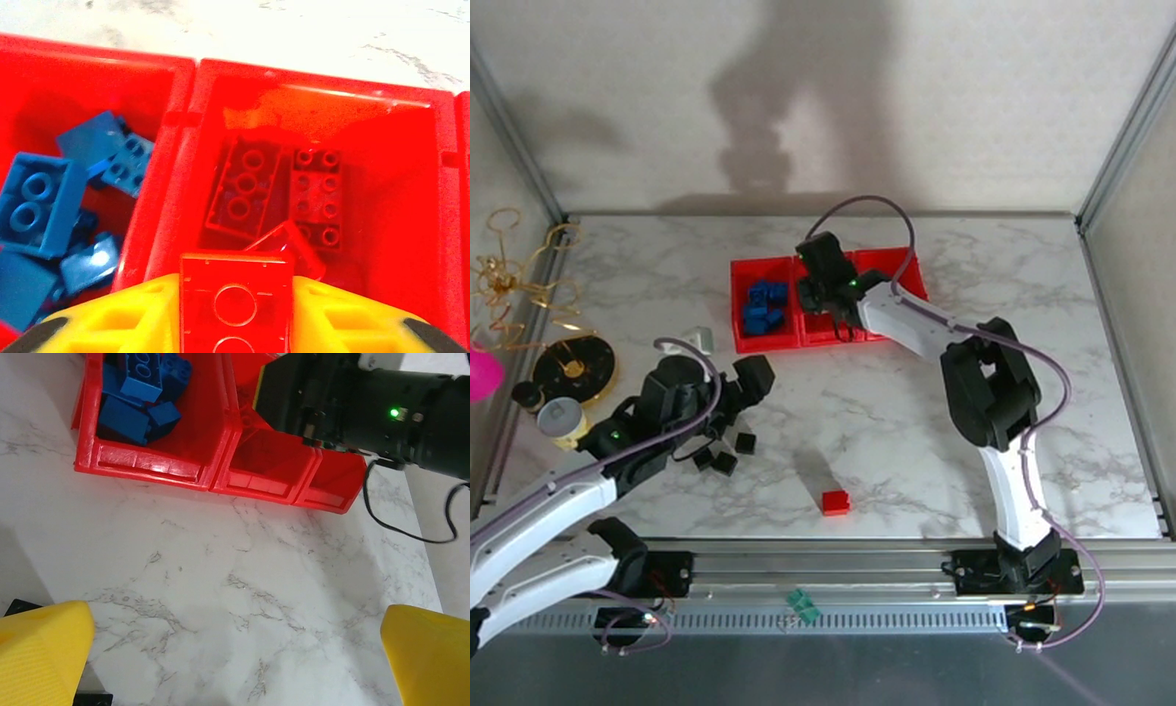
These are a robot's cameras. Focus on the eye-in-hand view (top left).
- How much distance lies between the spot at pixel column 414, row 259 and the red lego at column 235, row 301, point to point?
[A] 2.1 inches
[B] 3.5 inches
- B
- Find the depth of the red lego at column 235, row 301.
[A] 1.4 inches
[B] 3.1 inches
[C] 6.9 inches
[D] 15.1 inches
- B
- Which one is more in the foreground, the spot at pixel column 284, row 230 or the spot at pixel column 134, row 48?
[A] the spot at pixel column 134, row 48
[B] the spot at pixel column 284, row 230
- B
